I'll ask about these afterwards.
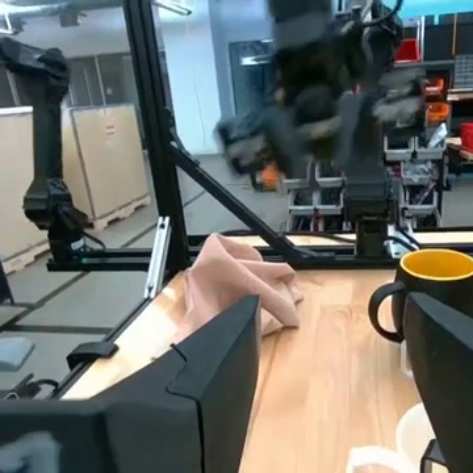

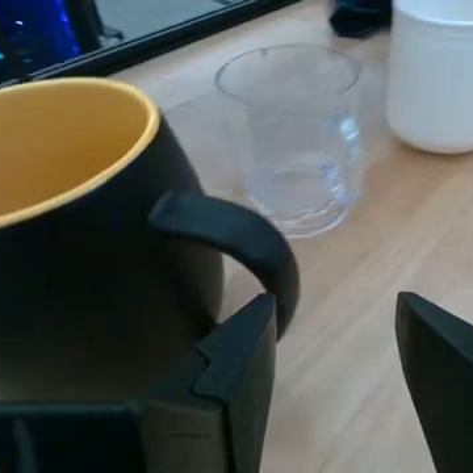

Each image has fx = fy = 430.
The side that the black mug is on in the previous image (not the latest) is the right.
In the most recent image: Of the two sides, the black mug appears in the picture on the left.
